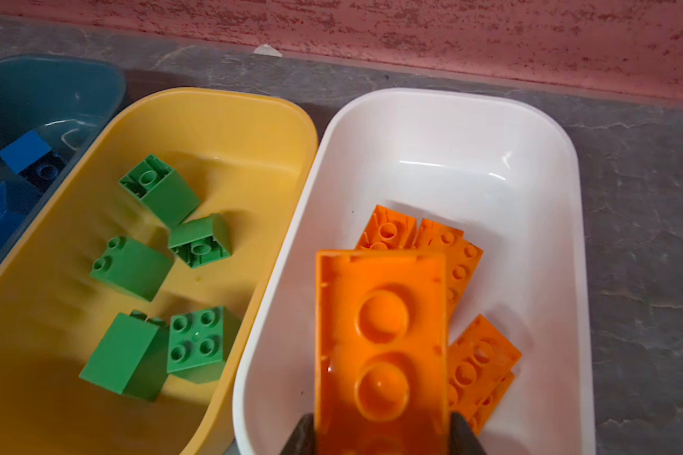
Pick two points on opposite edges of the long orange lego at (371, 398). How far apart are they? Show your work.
True size: about 2.9 cm
Endpoints: (315, 398), (447, 398)
Size in pixels = 447 - 315 = 132 px
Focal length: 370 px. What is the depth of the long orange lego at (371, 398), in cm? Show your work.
Distance = focal length * true size / size in pixels = 370 * 2.9 / 132 = 8.1 cm
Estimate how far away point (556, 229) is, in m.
0.226
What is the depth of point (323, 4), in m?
0.377
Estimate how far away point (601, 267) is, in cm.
26.0
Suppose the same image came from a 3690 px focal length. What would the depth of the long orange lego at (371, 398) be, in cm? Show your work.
Distance = focal length * true size / size in pixels = 3690 * 2.9 / 132 = 81.1 cm
